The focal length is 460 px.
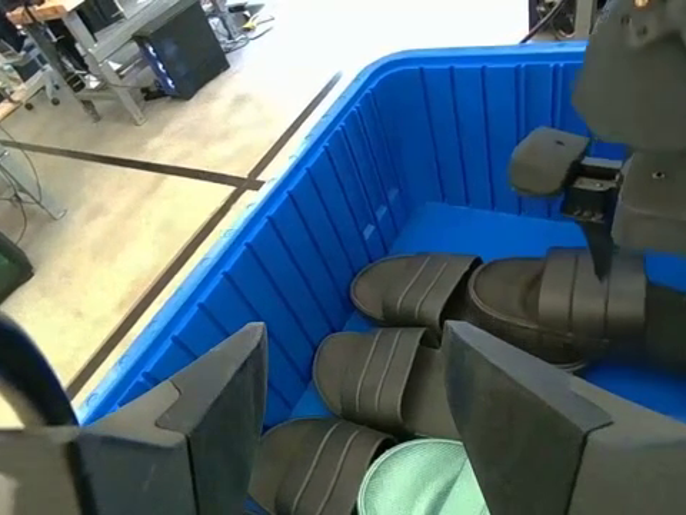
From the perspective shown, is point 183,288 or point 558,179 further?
point 183,288

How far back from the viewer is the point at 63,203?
2.73m

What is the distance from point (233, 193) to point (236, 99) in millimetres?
1021

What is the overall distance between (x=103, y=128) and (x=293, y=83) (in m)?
1.55

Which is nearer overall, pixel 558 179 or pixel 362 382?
pixel 558 179

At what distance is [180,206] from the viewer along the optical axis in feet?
7.64

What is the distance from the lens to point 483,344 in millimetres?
91

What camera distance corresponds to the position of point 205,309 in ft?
1.15

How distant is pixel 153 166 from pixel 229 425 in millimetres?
2915

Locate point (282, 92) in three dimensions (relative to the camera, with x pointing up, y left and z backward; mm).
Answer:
(1019, 379, -2846)

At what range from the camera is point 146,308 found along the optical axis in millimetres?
1896

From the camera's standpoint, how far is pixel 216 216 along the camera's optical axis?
7.165 ft

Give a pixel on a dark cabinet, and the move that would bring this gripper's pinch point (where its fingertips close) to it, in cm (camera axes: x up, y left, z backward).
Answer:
(186, 40), offset (149.7, 107.2, -298.2)

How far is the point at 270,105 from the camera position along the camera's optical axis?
2777 mm

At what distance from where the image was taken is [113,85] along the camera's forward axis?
9.995ft

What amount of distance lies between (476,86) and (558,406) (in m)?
0.46

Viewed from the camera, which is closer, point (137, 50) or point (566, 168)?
point (566, 168)

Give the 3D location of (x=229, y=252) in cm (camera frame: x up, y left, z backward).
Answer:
(0.4, 9.2, -36.9)
